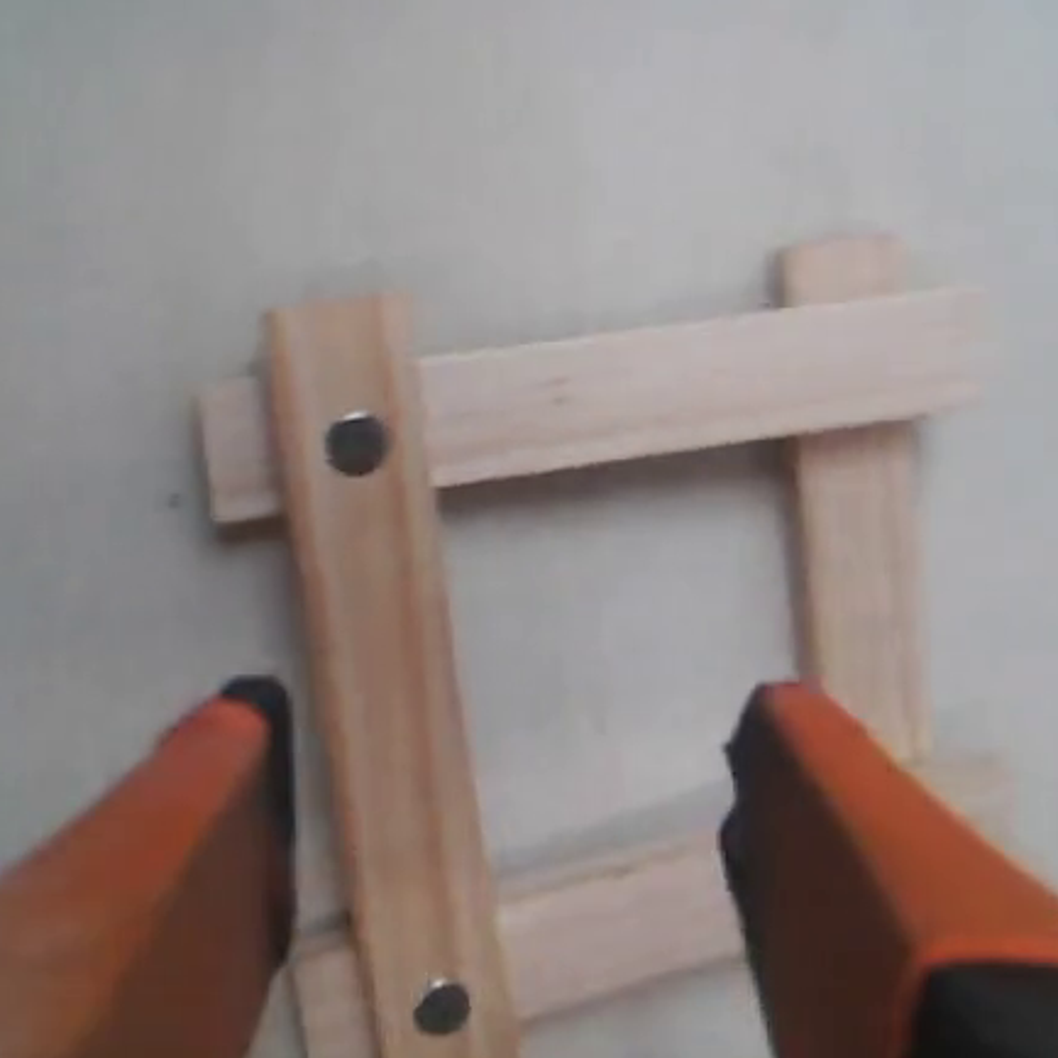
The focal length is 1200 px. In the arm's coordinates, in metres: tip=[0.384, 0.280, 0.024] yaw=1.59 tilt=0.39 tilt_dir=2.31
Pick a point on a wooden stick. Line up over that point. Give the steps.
Wooden stick: at (365, 509)
Where the gripper would land: (445, 673)
Error right in the image ≈ -0.011 m
Error up in the image ≈ 0.021 m
Image right, in the arm's axes = (cos(yaw), sin(yaw)) = (cos(1.59), sin(1.59)) = (-0.019, 1.000)
Image up, in the arm's axes = (-sin(yaw), cos(yaw)) = (-1.000, -0.019)
Move = error right × image right + error up × image up = -0.011 × (-0.019, 1.000) + 0.021 × (-1.000, -0.019) = (-0.021, -0.011) m
New position = tip + move = (0.384, 0.280) + (-0.021, -0.011) = (0.363, 0.269) m
Distance to move = √((-0.021)² + (-0.011)²) = 0.024 m
Lined up to begin with (within 0.02 m)? 0.024 ≥ 0.02, so no
